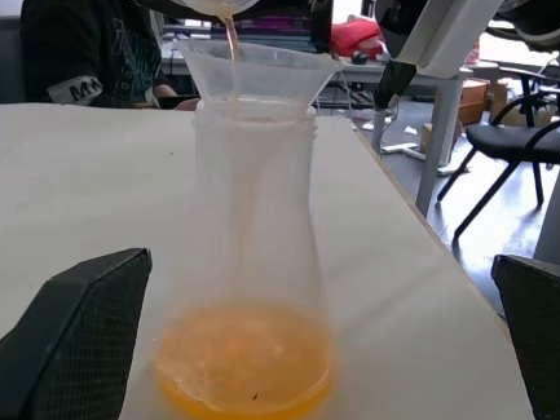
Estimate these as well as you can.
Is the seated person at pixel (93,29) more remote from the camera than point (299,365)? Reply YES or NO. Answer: YES
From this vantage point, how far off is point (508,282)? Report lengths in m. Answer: 0.096 m
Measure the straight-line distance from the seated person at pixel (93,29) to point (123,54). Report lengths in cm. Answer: 9.4 cm
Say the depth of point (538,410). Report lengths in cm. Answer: 8.3 cm
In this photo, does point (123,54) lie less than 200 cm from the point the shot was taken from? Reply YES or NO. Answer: YES
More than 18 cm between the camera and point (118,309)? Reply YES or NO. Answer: NO
